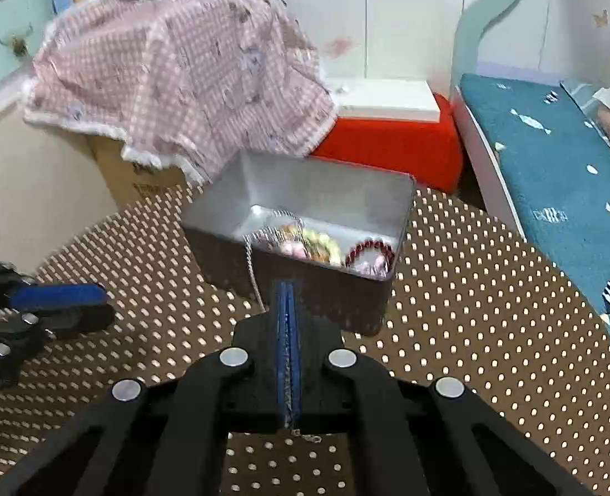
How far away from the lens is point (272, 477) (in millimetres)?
168

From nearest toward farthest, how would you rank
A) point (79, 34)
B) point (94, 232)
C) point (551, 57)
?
point (94, 232) → point (79, 34) → point (551, 57)

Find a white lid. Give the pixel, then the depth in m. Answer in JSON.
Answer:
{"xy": [386, 100], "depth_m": 1.144}

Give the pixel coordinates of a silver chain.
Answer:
[254, 271]

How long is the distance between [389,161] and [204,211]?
108.8cm

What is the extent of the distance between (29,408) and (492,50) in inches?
64.46

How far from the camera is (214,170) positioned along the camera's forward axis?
822mm

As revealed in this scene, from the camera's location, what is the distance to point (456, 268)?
26.1 cm

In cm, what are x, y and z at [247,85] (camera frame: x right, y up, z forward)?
(-17.8, 51.1, 98.6)

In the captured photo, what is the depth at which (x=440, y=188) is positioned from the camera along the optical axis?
4.205 feet

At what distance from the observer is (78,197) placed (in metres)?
0.927

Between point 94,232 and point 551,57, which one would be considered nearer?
point 94,232

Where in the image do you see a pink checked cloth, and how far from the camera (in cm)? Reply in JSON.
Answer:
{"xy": [184, 82], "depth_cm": 67.7}

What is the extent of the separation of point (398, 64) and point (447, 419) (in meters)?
1.480

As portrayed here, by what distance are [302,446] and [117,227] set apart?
10.82 inches

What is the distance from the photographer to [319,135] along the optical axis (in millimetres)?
1154

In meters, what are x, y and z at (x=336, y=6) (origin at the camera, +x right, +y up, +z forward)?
(0.141, 0.941, 1.106)

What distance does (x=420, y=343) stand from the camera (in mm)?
221

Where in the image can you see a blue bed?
[590, 204]

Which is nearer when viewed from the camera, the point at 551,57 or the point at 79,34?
the point at 79,34

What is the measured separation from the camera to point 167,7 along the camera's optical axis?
676mm
